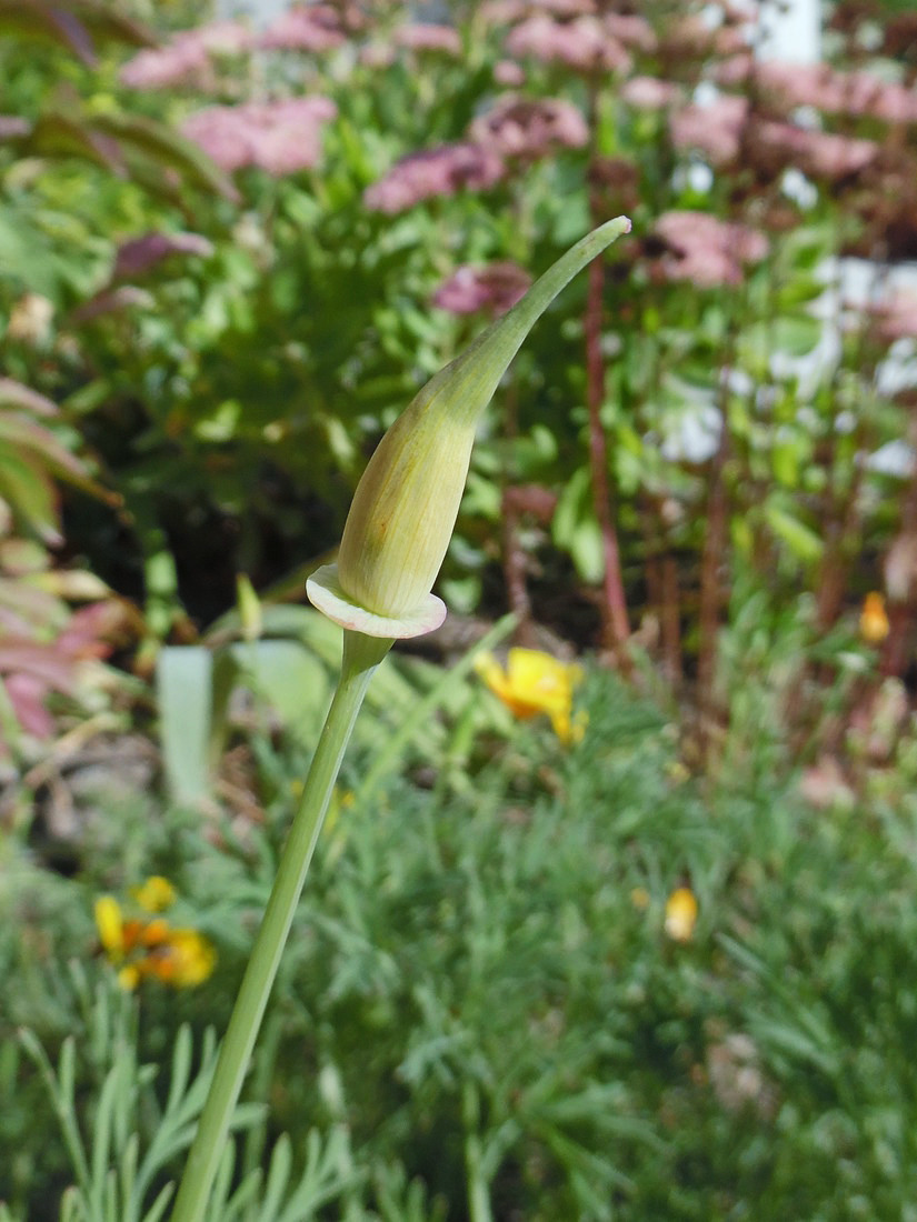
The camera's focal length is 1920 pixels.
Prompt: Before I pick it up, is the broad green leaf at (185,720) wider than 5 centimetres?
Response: No

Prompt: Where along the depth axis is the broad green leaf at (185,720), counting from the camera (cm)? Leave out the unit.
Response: 96.4

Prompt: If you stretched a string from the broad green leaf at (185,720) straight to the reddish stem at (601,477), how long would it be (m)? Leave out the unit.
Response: 0.256

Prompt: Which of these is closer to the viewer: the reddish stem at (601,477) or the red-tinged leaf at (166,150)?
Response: red-tinged leaf

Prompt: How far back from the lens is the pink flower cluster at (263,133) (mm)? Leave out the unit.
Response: 1032

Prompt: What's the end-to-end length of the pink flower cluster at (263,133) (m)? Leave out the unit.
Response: 0.081

